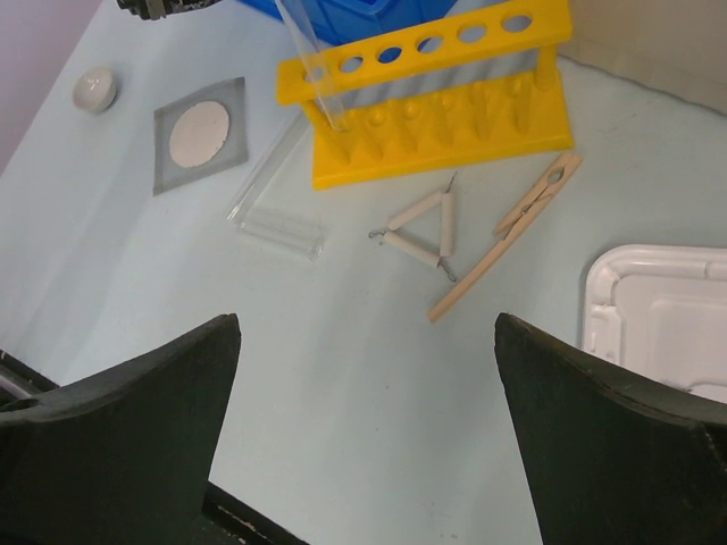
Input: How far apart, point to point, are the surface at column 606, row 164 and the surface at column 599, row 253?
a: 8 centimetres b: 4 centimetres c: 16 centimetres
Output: a
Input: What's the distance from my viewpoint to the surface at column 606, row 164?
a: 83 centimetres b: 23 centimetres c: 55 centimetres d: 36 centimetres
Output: d
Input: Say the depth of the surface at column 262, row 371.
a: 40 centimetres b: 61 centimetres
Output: a
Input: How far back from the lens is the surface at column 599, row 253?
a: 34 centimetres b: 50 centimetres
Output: a
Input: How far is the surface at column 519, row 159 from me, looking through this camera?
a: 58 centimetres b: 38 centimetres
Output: b
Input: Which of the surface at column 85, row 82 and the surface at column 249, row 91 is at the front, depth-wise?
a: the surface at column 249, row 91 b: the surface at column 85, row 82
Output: a
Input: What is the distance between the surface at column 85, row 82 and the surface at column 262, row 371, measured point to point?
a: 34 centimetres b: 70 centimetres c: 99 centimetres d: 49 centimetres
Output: d
